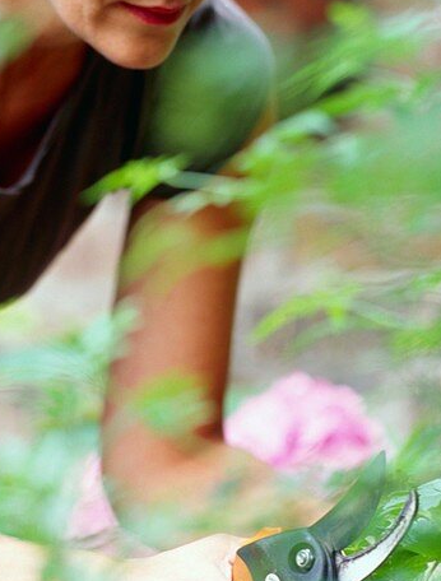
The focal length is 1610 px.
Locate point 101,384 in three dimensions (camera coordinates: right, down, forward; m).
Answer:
(-0.07, 0.05, 0.90)

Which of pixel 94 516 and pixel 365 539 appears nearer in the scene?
pixel 365 539

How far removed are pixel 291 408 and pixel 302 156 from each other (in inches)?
30.2

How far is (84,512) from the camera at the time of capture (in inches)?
60.1

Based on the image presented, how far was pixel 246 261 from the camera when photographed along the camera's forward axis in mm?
2581

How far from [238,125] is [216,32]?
0.46ft

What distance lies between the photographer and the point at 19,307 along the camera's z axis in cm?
228

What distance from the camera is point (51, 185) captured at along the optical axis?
1.67 metres

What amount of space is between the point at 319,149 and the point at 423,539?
224 mm

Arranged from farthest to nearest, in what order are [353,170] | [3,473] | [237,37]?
1. [237,37]
2. [3,473]
3. [353,170]

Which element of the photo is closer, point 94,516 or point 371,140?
point 371,140

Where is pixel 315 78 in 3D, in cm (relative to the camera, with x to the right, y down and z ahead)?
(7, -16, 119)

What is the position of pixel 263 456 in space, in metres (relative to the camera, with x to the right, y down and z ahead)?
(0.04, 0.16, 1.61)

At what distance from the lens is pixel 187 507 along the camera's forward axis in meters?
1.37

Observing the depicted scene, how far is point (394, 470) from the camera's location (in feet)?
2.99

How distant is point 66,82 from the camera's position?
1.64 m

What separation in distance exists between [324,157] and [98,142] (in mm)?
854

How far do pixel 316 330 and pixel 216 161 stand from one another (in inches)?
22.9

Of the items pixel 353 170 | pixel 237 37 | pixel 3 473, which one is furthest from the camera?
pixel 237 37

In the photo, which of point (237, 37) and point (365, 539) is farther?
point (237, 37)

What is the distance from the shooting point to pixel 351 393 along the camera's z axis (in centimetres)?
168

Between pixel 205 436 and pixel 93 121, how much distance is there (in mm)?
345

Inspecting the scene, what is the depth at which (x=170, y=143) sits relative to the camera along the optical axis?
1.66 meters
